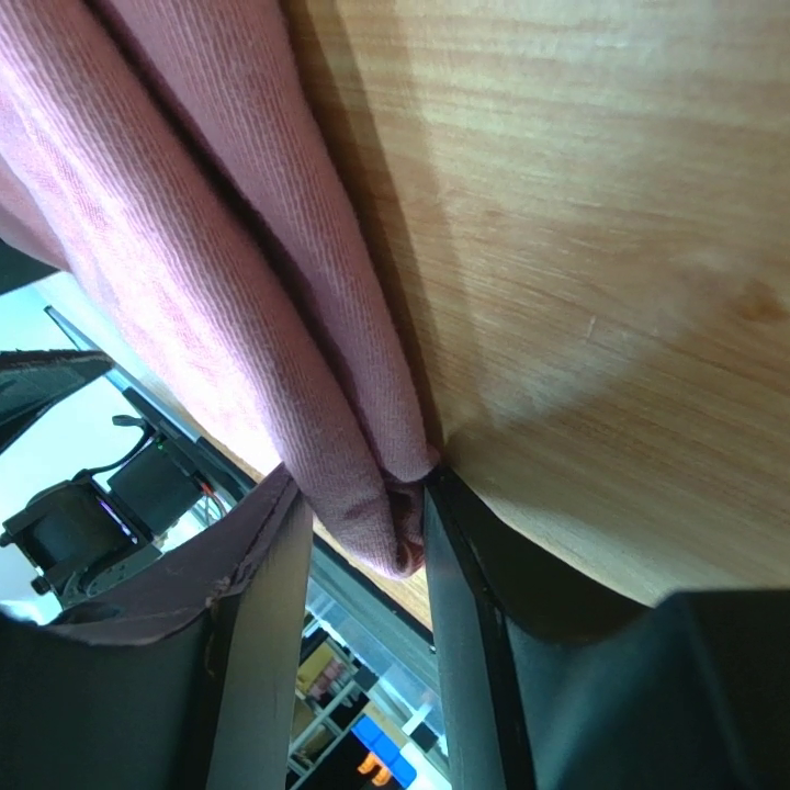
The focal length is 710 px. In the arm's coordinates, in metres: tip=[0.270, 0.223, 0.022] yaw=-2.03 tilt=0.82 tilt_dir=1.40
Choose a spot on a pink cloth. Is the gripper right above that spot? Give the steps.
Pink cloth: at (109, 116)
Where the gripper would land: (402, 438)
Gap right in the image ~ -0.032 m
Gap up in the image ~ 0.080 m
Image right, in the arm's axes = (cos(yaw), sin(yaw)) = (cos(-2.03), sin(-2.03)) = (-0.443, -0.896)
Image up, in the arm's axes = (-sin(yaw), cos(yaw)) = (0.896, -0.443)
Move = gap right * image right + gap up * image up = -0.032 * (-0.443, -0.896) + 0.080 * (0.896, -0.443) = (0.086, -0.007) m
Target = tip + move = (0.270, 0.223) + (0.086, -0.007) = (0.356, 0.216) m
Length of the move = sqrt(0.086**2 + (-0.007)**2) = 0.086 m
Lined up (within 0.02 m)? 0.086 >= 0.02, so no
